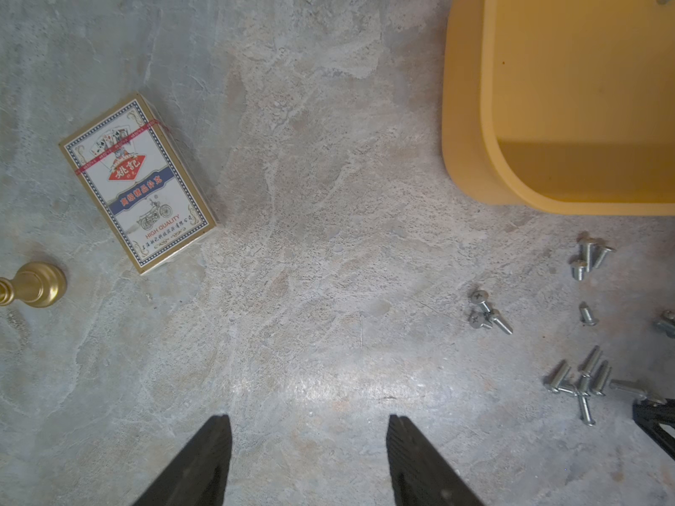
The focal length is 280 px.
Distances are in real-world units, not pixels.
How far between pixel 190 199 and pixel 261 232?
4.8cm

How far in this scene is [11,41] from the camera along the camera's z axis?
0.538 feet

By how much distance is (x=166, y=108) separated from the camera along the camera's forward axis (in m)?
0.18

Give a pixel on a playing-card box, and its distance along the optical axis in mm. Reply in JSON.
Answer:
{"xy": [139, 184], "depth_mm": 163}

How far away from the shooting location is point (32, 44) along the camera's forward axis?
16.6 cm

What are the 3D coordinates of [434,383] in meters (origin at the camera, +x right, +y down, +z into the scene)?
(0.071, 0.092, 0.216)

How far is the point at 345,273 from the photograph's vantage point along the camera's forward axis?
20.2 cm

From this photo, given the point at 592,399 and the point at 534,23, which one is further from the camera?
the point at 592,399

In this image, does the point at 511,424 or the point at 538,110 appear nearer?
the point at 538,110

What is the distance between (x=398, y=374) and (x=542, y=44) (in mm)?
230

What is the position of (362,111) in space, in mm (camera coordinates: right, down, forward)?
(16, -88, 195)

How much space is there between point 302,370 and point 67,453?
182 mm

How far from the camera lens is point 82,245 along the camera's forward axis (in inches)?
7.00

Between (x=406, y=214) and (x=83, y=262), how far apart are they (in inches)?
8.82

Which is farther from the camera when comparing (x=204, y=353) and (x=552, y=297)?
(x=552, y=297)

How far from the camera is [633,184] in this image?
0.715ft

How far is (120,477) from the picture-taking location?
7.56 inches

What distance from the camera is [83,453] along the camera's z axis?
18.7 cm
